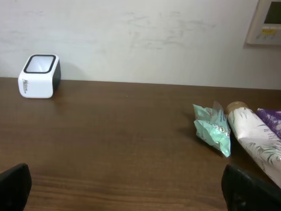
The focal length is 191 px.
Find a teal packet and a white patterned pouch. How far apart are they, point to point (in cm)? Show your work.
Teal packet: at (212, 128), depth ≈ 34.8 cm
White patterned pouch: at (257, 143), depth ≈ 32.5 cm
Gap in the image plane ≈ 7.2 cm
Depth gap = 34.8 - 32.5 = 2.3 cm
Straight-line distance = sqrt(gap in the image plane^2 + depth gap^2) = sqrt(7.2^2 + 2.3^2) = 7.6 cm
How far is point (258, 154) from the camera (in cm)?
30.5
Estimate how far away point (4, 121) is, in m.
0.423
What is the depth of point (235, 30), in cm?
53.9
